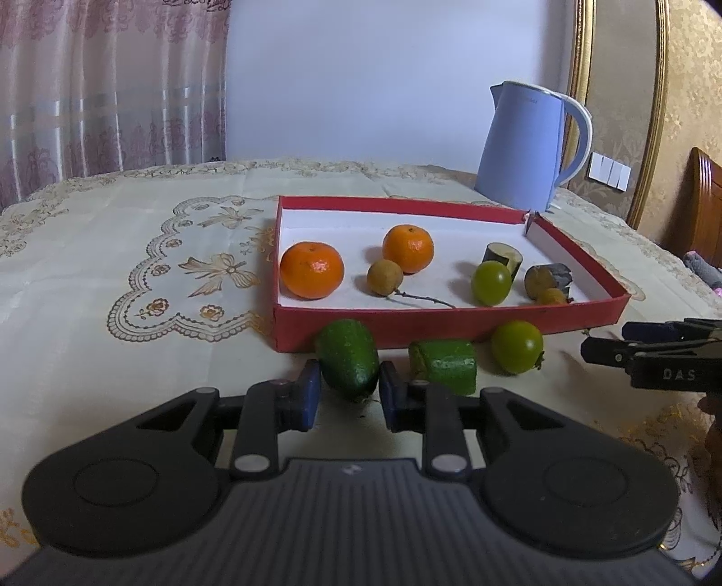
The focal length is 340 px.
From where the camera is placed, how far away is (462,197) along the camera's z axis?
1.752 ft

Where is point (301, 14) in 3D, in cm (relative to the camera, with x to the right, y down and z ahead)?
(-17.9, -96.9, 90.1)

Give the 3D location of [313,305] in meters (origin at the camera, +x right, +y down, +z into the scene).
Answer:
(-0.027, 0.014, 0.236)

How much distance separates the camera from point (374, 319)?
18.6 cm

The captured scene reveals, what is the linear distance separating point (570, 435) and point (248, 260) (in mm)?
267

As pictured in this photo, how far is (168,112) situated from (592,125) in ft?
4.651

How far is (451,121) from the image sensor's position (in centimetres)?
103.6

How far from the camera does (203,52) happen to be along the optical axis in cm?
94.3

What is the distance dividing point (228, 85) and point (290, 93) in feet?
0.892

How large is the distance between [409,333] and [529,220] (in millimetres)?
298

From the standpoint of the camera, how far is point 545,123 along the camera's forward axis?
46.3 cm

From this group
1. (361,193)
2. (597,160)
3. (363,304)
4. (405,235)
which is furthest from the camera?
(597,160)

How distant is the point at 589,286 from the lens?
0.294m

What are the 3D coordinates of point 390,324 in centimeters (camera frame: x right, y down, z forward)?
(2.2, 2.2, 19.0)

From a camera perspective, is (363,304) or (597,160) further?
(597,160)

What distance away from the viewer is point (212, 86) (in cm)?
105.9

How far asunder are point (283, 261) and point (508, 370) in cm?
16.5

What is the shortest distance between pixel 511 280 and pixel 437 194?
12.10 inches

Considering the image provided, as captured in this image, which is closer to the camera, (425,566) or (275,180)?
(425,566)

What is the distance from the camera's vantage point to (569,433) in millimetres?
61

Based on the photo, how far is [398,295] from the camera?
256mm

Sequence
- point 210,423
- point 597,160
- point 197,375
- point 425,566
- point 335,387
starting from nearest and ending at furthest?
point 425,566 → point 210,423 → point 335,387 → point 197,375 → point 597,160

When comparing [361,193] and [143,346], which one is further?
[361,193]
